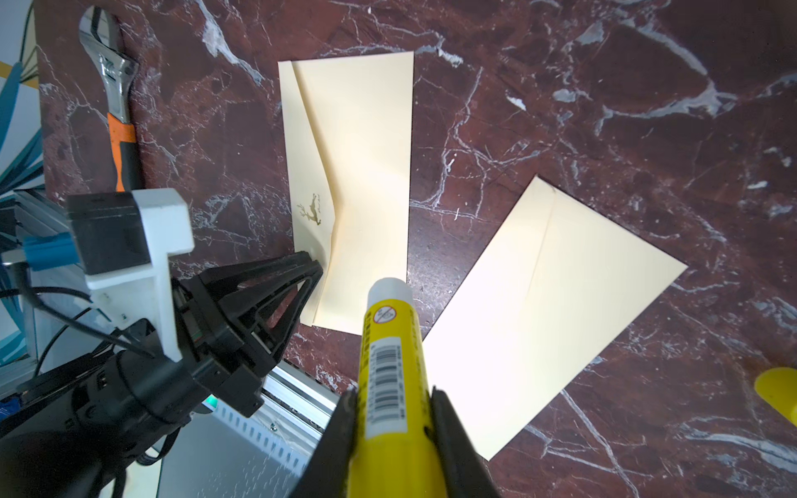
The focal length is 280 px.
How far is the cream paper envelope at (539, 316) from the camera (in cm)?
20.8
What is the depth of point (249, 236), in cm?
27.7
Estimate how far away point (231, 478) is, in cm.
38.2
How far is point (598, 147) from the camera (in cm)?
17.9
